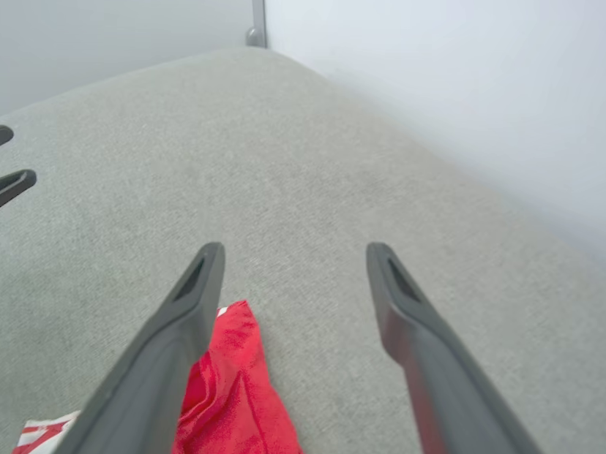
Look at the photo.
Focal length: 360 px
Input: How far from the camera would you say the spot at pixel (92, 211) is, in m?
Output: 0.342 m
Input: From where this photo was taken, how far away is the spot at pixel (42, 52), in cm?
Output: 68.1 cm
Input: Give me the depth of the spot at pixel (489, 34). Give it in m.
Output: 0.480 m
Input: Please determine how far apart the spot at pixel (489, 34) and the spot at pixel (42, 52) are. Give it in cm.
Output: 79.6 cm
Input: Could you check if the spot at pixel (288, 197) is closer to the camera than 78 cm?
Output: Yes
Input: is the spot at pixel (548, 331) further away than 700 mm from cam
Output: No
